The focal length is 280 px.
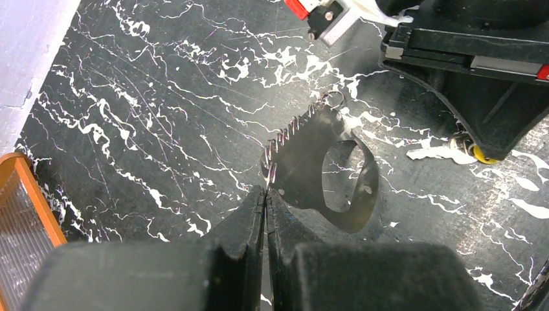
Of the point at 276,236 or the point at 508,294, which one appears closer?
the point at 276,236

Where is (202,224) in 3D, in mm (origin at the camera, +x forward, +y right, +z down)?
(323, -77, 76)

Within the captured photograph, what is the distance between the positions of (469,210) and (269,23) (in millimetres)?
271

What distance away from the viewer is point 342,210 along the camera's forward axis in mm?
263

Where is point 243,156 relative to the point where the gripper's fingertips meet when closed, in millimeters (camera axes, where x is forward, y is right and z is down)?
(163, -26, -20)

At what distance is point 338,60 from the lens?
0.921 feet

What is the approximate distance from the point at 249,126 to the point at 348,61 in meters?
0.12

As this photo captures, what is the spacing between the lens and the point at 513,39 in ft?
0.44

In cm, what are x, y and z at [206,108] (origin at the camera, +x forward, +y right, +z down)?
(34.1, -7.6, -6.0)

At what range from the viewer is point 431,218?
23.1cm

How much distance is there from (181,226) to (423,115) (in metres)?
0.28

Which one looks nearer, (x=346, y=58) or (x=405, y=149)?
(x=405, y=149)

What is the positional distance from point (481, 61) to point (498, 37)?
0.048 feet

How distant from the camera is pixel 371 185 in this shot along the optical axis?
25.4cm

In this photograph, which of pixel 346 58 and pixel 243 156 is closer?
pixel 346 58

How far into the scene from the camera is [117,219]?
1.250ft

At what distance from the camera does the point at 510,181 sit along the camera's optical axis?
8.38 inches

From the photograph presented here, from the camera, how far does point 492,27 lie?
141 mm

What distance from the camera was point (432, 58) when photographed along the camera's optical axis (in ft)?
0.54

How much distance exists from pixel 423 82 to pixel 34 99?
0.63 metres

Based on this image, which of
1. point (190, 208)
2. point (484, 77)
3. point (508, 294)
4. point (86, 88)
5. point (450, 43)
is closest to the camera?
point (450, 43)

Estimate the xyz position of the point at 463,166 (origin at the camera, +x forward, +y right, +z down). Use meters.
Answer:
(0.227, 0.159, 0.007)

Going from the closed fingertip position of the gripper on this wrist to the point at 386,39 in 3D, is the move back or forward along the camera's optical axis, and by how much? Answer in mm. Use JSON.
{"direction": "forward", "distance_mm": 29}

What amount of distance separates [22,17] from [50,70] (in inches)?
3.37

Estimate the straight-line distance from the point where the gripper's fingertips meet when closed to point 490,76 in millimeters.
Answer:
140

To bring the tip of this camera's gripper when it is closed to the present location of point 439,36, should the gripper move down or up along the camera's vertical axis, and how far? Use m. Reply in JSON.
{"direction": "up", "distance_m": 0.083}

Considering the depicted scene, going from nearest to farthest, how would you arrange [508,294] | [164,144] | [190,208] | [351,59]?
[508,294] < [351,59] < [190,208] < [164,144]
